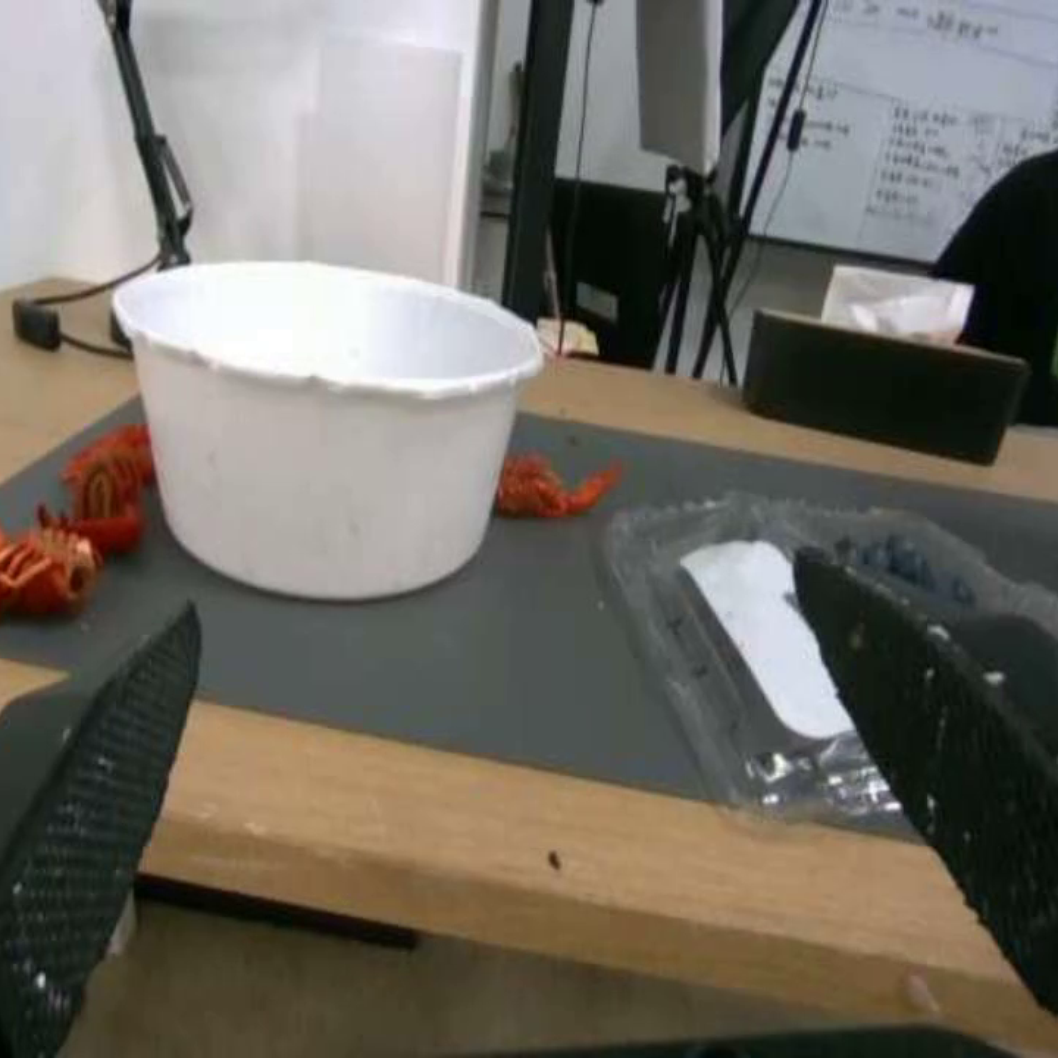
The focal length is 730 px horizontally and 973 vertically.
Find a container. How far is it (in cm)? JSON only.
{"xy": [332, 406], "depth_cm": 30.3}
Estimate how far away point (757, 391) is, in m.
0.729
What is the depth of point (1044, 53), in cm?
226.4
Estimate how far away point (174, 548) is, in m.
0.373
